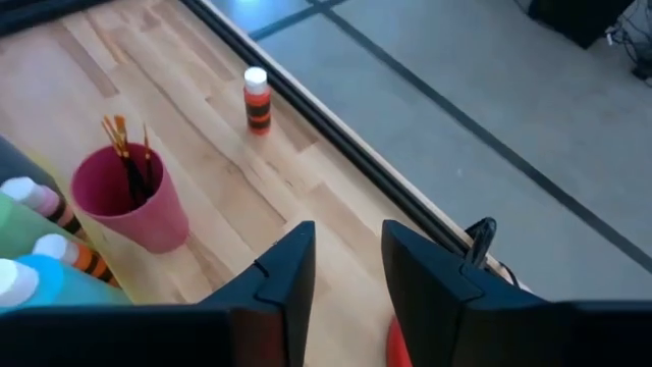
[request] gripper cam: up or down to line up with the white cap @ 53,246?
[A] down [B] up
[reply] A
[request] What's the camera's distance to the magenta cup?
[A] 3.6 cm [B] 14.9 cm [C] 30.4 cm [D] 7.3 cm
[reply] C
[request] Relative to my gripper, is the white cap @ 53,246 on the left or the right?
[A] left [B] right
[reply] A
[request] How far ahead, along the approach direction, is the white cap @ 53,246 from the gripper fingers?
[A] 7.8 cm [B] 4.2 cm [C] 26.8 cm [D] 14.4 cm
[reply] D
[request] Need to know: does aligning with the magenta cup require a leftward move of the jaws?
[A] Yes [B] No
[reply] A
